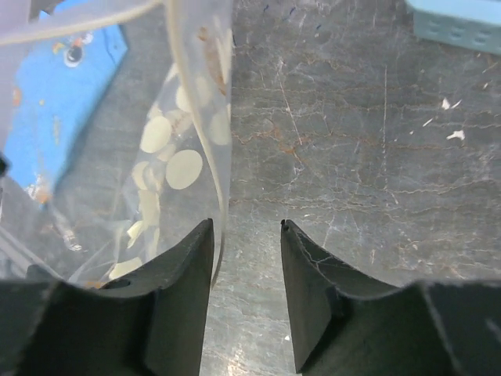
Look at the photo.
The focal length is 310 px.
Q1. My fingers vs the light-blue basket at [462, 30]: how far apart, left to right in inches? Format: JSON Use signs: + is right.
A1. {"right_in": 5.5}

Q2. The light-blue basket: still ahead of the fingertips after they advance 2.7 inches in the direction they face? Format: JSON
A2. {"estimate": true}

